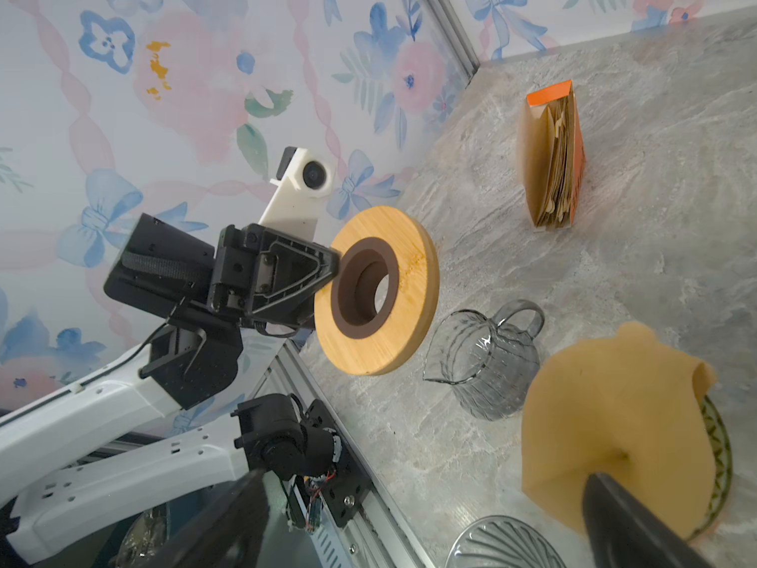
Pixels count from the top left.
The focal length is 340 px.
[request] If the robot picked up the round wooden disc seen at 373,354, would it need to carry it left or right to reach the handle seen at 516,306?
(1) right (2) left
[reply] (1)
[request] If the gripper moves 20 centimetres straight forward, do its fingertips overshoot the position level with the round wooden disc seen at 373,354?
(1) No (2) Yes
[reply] (2)
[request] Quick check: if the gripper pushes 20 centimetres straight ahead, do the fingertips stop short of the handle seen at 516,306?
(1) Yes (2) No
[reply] (1)
